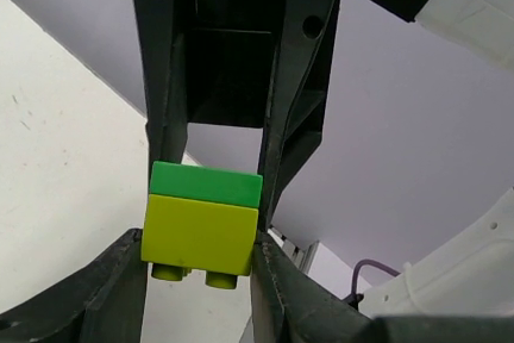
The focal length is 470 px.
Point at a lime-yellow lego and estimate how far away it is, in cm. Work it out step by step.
Location: (200, 234)
Edge pixels: (194, 269), (204, 201)
Apparent size = √((204 − 194)² + (269 − 201)²) = 69 px
Actual size ≈ 1.9 cm
Depth = focal length × actual size / apparent size = 470 × 1.9 / 69 = 12.9 cm
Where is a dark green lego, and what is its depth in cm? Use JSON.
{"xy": [208, 185], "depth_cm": 13.3}
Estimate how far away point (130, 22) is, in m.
0.743
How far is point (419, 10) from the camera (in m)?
0.255
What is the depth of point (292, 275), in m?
0.103
